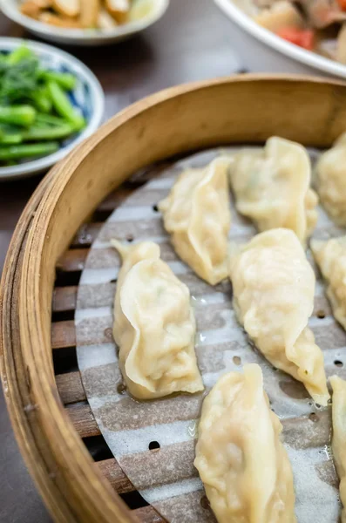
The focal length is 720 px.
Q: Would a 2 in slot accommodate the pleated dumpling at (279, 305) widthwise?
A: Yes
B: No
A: A
